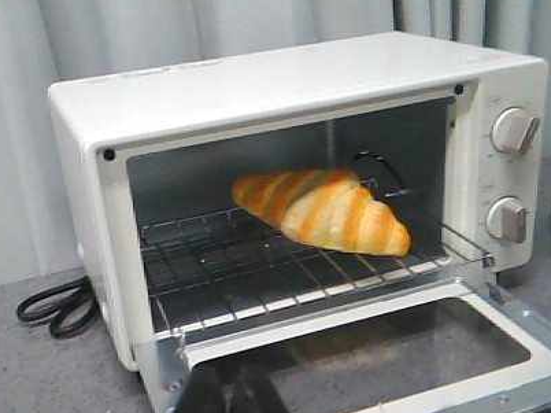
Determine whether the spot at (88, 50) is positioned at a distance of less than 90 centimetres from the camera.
yes
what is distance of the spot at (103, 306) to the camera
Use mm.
about 508 millimetres
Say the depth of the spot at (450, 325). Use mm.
about 557 millimetres
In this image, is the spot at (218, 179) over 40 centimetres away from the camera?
yes
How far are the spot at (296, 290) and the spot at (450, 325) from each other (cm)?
about 12.7 centimetres
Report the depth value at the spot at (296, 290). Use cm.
about 55.1 centimetres
